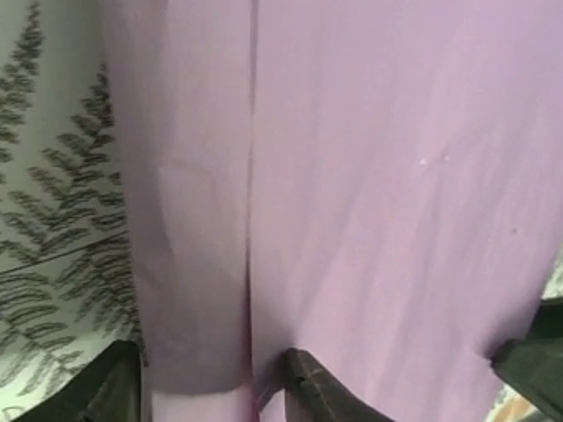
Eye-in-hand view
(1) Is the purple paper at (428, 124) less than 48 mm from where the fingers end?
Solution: no
